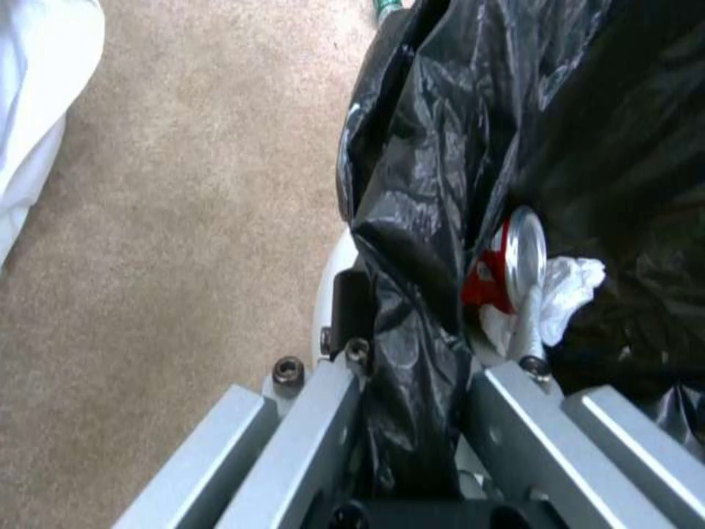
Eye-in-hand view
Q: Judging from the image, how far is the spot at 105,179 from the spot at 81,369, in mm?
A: That's roughly 183 millimetres.
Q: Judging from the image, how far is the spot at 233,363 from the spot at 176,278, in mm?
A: That's roughly 107 millimetres.
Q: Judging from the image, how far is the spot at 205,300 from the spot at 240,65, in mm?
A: That's roughly 326 millimetres.
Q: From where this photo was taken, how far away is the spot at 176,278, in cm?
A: Looks like 43.9 centimetres.
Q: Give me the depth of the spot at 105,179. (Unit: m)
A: That's 0.450 metres.
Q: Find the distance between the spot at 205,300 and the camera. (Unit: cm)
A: I'd say 44.2 centimetres.
